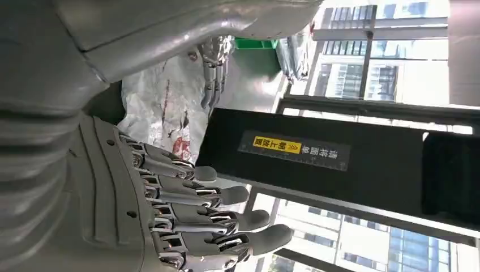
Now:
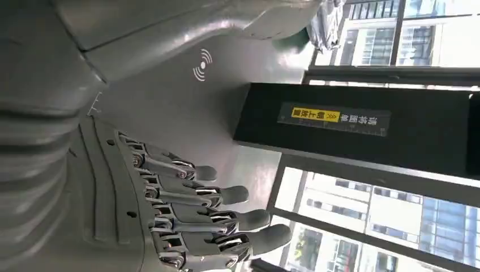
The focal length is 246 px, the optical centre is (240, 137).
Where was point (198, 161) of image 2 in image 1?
hidden
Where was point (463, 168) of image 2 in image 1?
[419, 207]
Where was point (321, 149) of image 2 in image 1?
[281, 181]
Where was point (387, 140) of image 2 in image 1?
[347, 175]
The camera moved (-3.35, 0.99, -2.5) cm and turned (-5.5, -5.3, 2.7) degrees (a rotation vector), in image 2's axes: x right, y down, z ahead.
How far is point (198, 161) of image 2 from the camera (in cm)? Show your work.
Same point in image 1: hidden, so can't triangulate
Depth ≈ 42.8 cm
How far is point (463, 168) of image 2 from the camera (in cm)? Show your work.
Same point in image 1: (419, 207)
Lens distortion: small
Without the rotation = (419, 207) rotated by (5.5, 5.3, -2.7) degrees = (455, 177)
Shift in y = 177 − 168 = 9 px, too small to triangulate
Depth ≈ 33.6 cm
